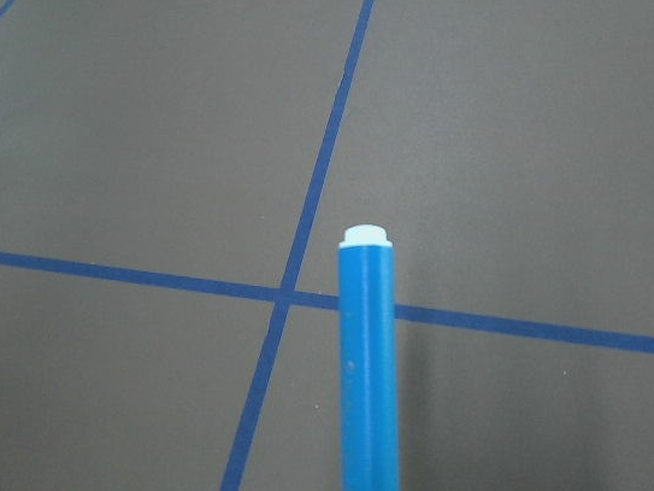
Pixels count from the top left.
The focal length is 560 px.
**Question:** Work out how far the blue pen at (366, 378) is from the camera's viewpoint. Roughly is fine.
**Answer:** 15cm

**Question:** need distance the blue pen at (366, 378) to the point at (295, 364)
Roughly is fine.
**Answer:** 19cm

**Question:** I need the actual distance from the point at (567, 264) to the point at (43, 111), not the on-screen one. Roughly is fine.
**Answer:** 45cm

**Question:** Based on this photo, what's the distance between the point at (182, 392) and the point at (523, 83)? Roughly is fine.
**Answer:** 34cm

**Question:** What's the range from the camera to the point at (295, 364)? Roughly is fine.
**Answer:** 34cm

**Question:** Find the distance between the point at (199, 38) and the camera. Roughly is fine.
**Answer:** 53cm

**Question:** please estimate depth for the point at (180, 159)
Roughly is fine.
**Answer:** 44cm

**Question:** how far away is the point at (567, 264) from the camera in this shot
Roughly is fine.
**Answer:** 35cm

